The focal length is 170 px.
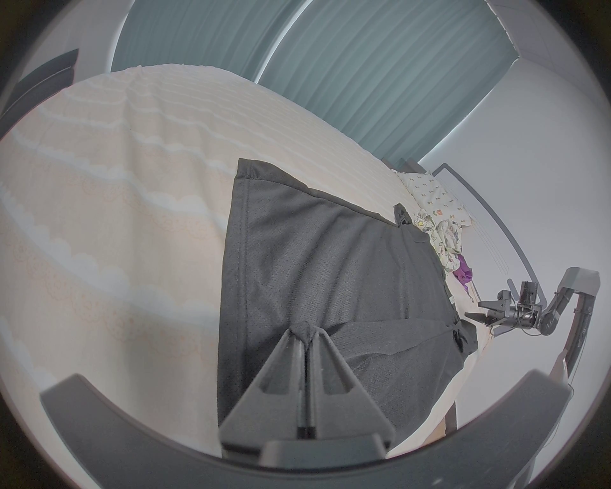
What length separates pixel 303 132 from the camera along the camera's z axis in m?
0.44

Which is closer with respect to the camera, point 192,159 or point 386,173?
point 192,159

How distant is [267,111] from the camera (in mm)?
393

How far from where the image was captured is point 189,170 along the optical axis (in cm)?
13.2

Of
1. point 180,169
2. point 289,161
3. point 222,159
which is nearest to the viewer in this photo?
point 180,169

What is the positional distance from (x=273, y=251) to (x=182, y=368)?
98 mm

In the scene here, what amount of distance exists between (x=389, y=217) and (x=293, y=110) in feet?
2.14

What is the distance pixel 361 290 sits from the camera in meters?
0.17

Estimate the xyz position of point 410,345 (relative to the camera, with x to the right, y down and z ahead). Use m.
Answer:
(0.111, 0.106, 0.139)

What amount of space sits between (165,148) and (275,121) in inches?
13.19

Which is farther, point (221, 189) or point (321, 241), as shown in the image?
point (321, 241)

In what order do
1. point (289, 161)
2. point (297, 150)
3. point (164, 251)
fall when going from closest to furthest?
point (164, 251)
point (289, 161)
point (297, 150)

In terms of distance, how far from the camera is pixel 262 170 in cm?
17.1

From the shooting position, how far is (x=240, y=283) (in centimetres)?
10.1

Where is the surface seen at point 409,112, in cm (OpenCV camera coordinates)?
(97.3, -122.9, 112.2)

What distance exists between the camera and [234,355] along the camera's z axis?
0.253ft

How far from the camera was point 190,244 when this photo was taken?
0.10m

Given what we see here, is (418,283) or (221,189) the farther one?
(418,283)

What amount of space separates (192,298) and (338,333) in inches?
3.83

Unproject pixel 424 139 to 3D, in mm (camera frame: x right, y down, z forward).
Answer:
(1275, -1116, 1338)

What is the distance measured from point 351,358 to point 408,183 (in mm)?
1488

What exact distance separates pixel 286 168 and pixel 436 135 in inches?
80.53

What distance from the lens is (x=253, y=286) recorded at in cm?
10.4
